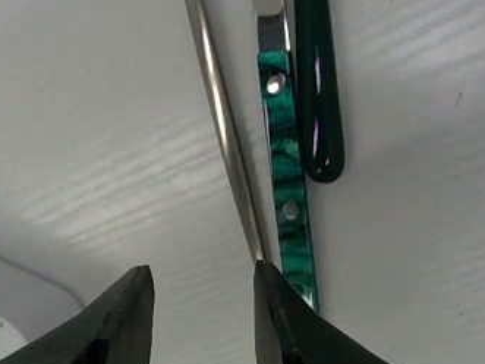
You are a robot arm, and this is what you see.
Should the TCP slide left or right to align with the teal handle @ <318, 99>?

right

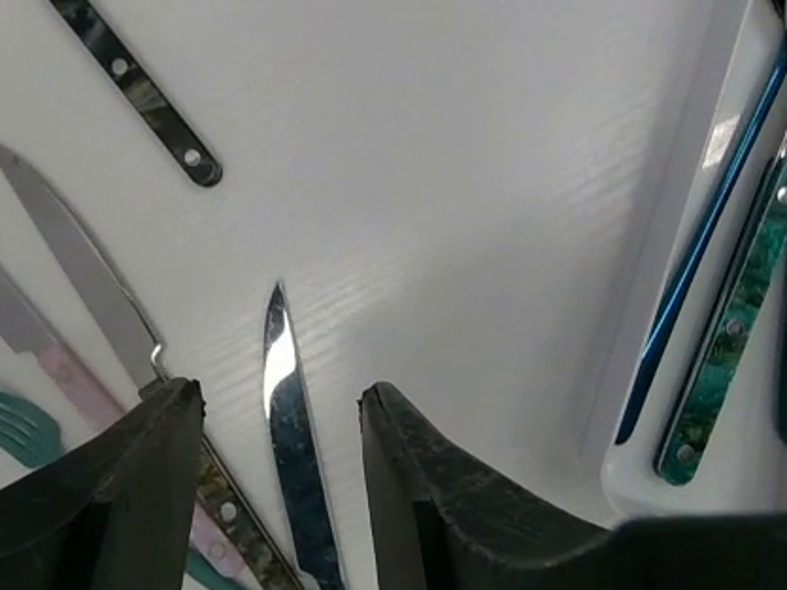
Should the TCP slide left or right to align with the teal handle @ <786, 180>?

right

